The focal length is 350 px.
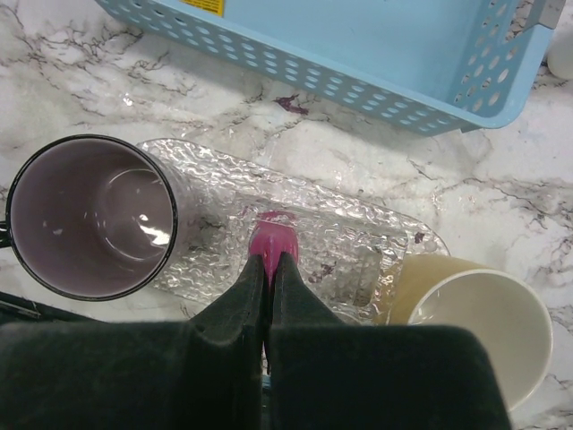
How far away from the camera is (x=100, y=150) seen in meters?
0.198

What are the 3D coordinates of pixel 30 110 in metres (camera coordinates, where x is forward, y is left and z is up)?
(0.267, 0.199, 0.082)

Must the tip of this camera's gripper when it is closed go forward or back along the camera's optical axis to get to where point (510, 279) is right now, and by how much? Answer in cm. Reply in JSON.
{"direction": "forward", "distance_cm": 3.0}

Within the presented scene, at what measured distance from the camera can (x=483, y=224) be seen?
28.6 cm

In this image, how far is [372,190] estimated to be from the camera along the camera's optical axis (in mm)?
281

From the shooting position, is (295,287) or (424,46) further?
(424,46)

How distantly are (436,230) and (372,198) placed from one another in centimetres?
6.0

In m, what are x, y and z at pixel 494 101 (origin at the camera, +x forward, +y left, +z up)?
(0.209, -0.123, 0.070)

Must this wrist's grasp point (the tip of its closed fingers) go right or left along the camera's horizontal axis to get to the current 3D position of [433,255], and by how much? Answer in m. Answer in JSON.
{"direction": "right", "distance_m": 0.098}

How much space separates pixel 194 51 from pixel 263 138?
8.5cm

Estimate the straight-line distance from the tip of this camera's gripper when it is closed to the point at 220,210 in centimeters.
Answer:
13.8

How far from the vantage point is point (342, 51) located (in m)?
0.272

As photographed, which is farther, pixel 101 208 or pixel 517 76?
pixel 101 208

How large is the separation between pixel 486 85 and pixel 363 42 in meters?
0.098

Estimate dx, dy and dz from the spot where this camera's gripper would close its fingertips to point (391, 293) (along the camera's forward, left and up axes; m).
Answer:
(0.049, -0.064, -0.023)

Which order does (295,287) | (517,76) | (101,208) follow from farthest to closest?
(101,208)
(517,76)
(295,287)

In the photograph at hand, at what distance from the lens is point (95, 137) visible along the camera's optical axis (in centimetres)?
18.1

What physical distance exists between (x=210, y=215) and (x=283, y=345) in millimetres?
251

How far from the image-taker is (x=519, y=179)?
0.285 metres

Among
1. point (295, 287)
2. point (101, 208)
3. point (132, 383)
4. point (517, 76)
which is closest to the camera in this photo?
point (132, 383)

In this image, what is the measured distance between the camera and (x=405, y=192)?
0.282 meters

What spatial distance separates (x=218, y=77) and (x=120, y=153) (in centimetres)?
10.6

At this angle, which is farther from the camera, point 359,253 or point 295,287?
point 359,253

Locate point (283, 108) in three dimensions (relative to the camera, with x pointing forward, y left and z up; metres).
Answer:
(0.275, 0.005, 0.085)

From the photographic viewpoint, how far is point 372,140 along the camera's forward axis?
279 millimetres

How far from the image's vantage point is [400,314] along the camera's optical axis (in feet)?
0.614

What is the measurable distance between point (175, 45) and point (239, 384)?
0.279 m
